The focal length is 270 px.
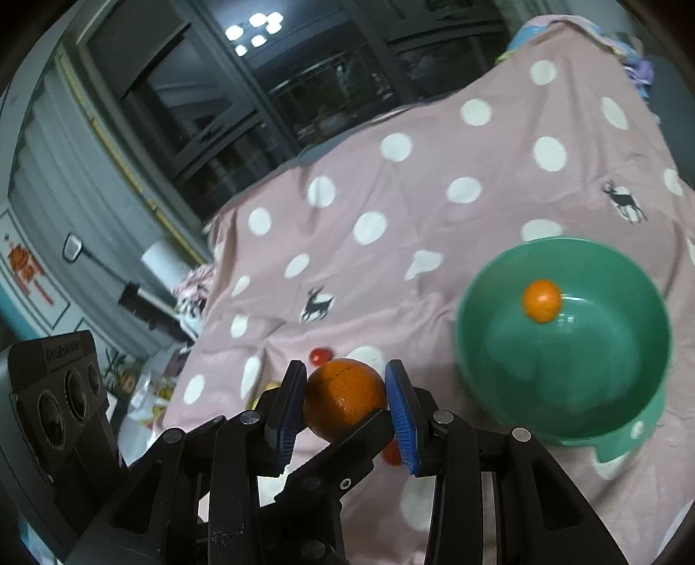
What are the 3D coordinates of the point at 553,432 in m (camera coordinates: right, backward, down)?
(0.176, -0.155, 0.114)

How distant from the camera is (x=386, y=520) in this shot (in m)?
0.178

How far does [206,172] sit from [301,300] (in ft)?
3.760

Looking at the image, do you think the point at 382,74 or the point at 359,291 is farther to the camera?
the point at 382,74

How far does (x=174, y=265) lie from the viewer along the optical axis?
1.070 m

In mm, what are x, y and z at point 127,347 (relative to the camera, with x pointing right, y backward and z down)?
(-1917, -1734, 428)

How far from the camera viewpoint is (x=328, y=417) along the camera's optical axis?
0.353 feet

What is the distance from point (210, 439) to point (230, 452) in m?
0.014

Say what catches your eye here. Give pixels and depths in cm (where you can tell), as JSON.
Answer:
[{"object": "green bowl", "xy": [565, 391], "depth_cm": 17.5}, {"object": "small orange", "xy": [542, 301], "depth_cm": 21.8}, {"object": "red tomato", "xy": [320, 355]}]

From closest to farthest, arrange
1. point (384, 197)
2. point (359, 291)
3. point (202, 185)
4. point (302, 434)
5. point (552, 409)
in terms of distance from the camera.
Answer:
point (552, 409), point (302, 434), point (359, 291), point (384, 197), point (202, 185)

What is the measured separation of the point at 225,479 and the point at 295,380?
0.053 meters

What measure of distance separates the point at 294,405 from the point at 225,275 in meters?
0.710

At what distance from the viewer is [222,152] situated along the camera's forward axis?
1.088m

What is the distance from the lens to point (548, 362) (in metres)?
0.206

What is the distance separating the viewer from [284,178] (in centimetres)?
58.9

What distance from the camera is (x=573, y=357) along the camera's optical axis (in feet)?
0.625

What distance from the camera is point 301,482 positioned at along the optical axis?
0.074 metres

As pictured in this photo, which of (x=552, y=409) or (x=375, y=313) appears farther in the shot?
(x=375, y=313)
